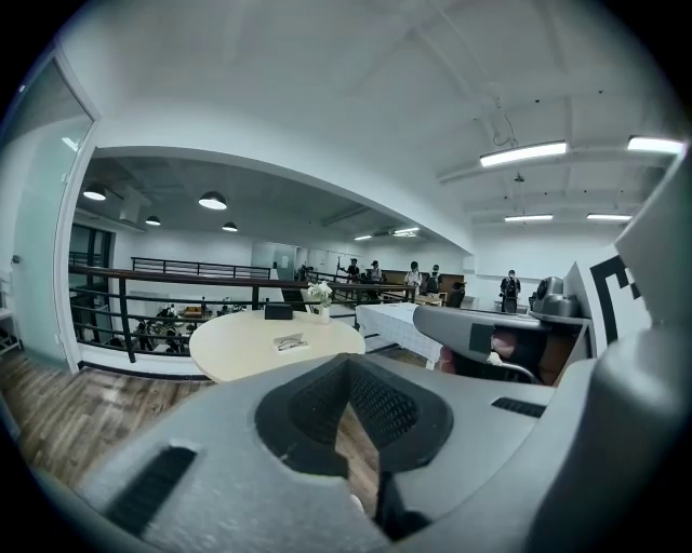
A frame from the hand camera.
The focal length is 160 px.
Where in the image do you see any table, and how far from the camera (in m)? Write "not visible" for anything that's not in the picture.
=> (233, 351), 0.60 meters
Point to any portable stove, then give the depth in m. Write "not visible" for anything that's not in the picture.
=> not visible
